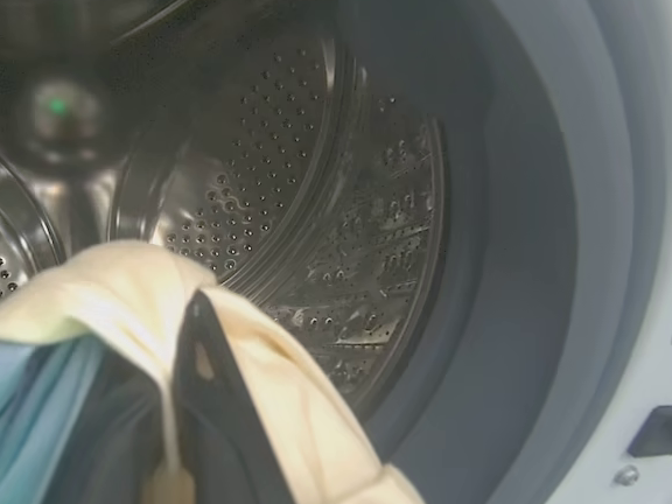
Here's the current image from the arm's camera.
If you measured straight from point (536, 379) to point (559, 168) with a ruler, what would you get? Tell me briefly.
About 7.2 cm.

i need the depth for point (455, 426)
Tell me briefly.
Looks like 21.7 cm.

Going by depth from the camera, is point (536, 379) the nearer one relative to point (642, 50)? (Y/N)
N

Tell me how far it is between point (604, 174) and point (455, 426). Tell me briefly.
Close to 10.7 cm.

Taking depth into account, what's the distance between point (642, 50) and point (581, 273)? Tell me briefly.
It's about 5.8 cm.

